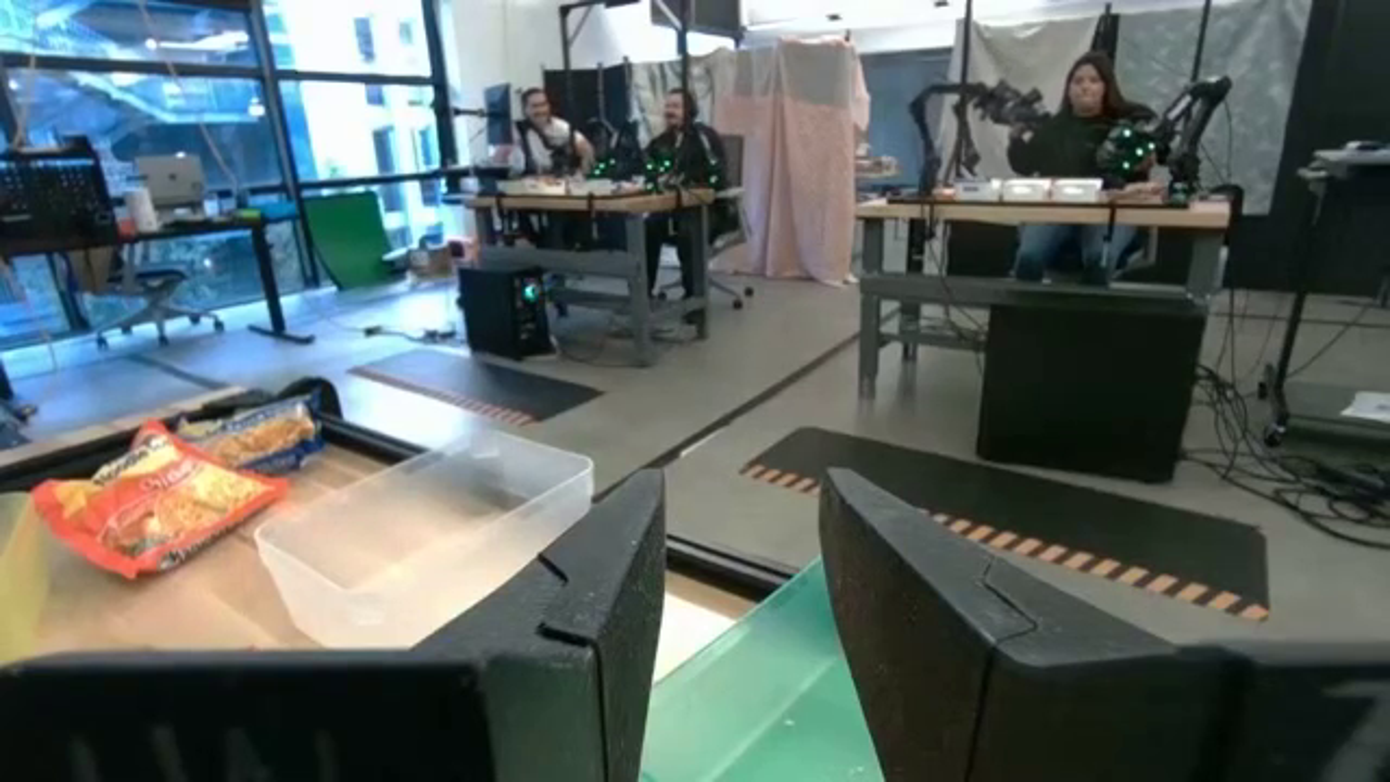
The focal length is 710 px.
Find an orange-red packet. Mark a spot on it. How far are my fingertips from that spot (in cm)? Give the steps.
Where the fingertips would meet: at (760, 512), depth ≈ 10.9 cm
Orange-red packet: at (161, 500), depth ≈ 51.5 cm
Ahead = object depth − fingertip depth = 51.5 − 10.9 = 40.6 cm
Right of the fingertips ≈ -40.1 cm
Down from the fingertips ≈ 6.2 cm
Distance = √(ahead² + right² + down²) = √(40.6² + (-40.1)² + 6.2²) = 57.4 cm
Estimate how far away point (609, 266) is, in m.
3.413
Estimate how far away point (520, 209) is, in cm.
346.7
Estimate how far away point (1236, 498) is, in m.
2.217
